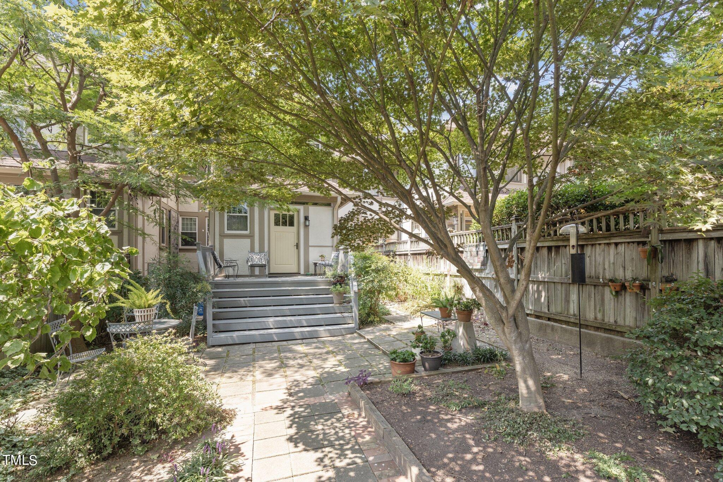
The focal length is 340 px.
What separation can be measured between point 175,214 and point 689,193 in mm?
12449

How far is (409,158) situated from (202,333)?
5.63 meters

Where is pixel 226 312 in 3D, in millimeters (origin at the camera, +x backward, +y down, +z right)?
(-7441, 1564, -2947)

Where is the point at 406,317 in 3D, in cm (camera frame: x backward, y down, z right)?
(-874, 197, 115)

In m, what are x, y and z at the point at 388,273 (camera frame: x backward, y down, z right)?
(-8.96, 0.86, 0.70)

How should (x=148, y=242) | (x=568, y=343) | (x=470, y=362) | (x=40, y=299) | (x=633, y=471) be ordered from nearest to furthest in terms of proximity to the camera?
1. (x=40, y=299)
2. (x=633, y=471)
3. (x=470, y=362)
4. (x=568, y=343)
5. (x=148, y=242)

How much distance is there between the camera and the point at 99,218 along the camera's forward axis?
8.17ft

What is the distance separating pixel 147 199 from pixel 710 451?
34.3 feet

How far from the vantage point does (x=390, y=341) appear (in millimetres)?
6508

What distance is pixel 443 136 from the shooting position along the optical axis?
15.3 feet

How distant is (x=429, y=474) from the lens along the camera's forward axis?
2521 mm

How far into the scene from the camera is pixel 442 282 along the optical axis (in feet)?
31.3

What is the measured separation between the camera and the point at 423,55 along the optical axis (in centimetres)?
315

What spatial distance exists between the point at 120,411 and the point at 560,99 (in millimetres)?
5847

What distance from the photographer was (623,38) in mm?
3410

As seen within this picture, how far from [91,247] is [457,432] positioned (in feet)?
10.5

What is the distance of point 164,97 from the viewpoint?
3.08 m

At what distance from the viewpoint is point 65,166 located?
6.44m

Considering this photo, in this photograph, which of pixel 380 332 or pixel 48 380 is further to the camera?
pixel 380 332

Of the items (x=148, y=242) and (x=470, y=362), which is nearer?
(x=470, y=362)

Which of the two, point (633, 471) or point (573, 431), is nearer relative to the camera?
point (633, 471)

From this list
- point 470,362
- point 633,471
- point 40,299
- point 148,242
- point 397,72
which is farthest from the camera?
point 148,242

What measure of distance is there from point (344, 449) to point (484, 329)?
516 centimetres
